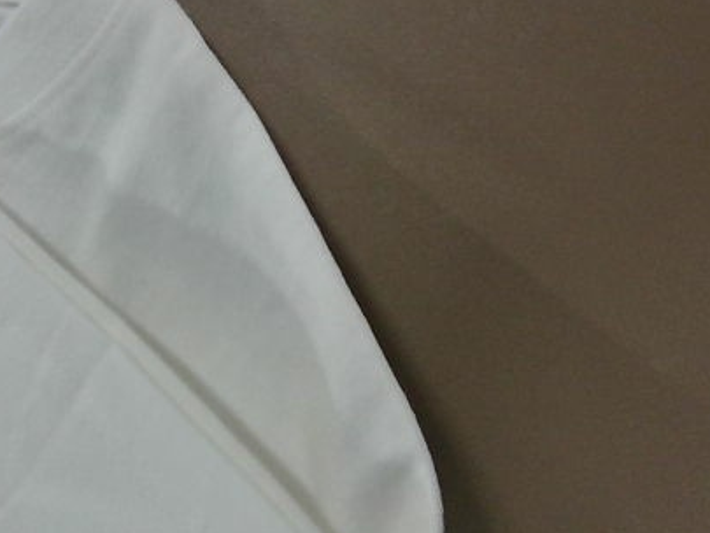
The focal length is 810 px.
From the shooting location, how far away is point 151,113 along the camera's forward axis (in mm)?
201

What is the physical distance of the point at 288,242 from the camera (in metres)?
0.19

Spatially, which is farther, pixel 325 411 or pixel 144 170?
pixel 144 170

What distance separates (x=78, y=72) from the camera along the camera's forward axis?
202 millimetres

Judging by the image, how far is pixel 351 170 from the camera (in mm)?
200

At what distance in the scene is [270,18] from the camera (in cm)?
20.0

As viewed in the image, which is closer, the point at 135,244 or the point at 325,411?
the point at 325,411

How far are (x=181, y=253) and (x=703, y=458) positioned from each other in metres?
0.13

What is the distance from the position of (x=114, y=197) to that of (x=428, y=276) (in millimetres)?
82

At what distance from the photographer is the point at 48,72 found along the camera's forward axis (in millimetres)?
203

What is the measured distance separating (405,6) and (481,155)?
0.04 m

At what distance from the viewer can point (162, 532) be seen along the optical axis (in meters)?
0.19

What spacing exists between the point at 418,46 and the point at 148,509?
0.13 metres

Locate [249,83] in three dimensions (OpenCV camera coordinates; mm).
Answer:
(-27, -46, 202)

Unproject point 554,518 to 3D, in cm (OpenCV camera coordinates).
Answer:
(4.7, 5.9, 19.9)

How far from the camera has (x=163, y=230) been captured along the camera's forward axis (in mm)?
202

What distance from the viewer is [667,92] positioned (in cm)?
19.2

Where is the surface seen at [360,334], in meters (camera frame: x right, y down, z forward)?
(0.001, 0.015, 0.183)

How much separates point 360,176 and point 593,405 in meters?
0.08
